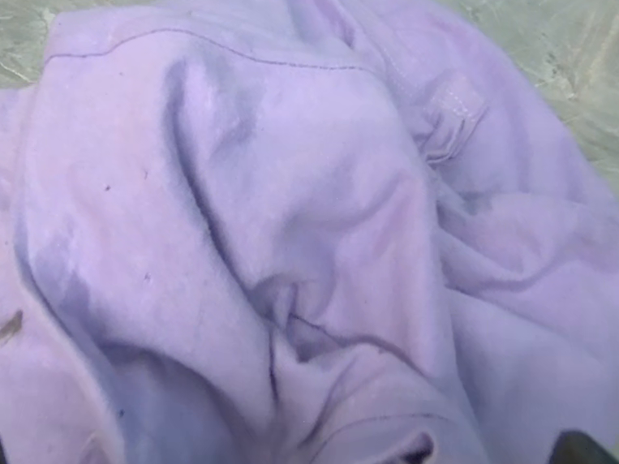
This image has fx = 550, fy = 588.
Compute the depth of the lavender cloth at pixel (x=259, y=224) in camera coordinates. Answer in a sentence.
The camera depth at the lavender cloth at pixel (x=259, y=224) is 143 millimeters.
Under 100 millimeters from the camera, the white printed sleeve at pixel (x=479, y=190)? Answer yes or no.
This photo doesn't show any white printed sleeve.
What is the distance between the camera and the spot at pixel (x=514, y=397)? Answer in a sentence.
The estimated depth of the spot at pixel (x=514, y=397) from the camera is 176 millimeters.
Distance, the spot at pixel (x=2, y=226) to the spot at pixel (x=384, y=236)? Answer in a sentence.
The straight-line distance between the spot at pixel (x=2, y=226) and the spot at pixel (x=384, y=236) is 111 millimeters.
